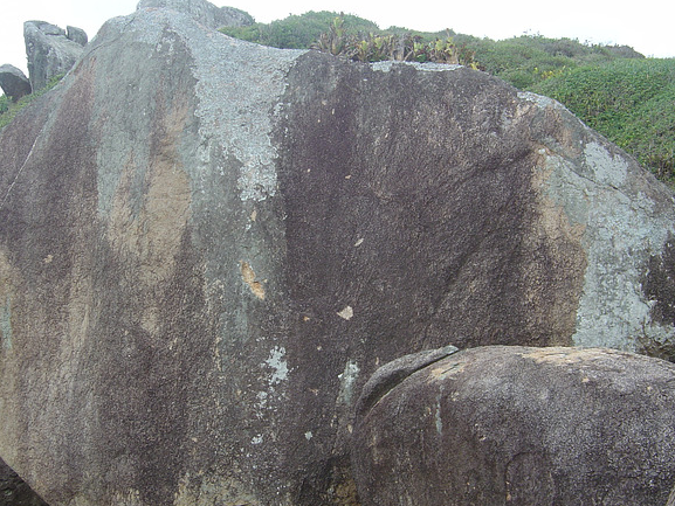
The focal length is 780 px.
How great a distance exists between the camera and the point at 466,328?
233 inches

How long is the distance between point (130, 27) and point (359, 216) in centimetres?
290

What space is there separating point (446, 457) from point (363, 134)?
2940 millimetres

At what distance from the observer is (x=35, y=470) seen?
6.46 meters

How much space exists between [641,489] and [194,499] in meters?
3.38

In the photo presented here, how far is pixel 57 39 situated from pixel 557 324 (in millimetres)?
24418

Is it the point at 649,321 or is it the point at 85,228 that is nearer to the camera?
the point at 649,321

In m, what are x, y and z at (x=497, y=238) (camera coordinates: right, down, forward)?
(1.23, -0.11, 5.99)

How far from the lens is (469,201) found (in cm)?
609

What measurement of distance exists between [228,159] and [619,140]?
1141 centimetres

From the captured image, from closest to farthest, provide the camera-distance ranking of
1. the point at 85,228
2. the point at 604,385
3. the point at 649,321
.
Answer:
the point at 604,385
the point at 649,321
the point at 85,228

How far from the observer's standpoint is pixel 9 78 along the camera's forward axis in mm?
25416

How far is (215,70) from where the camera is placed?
6.79 metres

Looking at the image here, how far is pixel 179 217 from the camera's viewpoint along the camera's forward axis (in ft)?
20.8

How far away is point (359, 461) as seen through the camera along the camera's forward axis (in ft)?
17.3

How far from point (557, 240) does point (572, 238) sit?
0.11 metres

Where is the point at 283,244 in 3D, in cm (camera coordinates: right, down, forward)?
(-43, -7, 620)

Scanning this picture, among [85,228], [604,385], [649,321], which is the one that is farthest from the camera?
[85,228]

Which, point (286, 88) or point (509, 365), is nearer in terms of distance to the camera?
point (509, 365)

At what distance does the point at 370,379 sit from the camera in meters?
5.43

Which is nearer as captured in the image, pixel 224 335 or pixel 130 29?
pixel 224 335

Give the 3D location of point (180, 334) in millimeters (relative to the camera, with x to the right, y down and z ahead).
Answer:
(-1240, 647, 6123)

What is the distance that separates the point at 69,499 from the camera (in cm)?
627
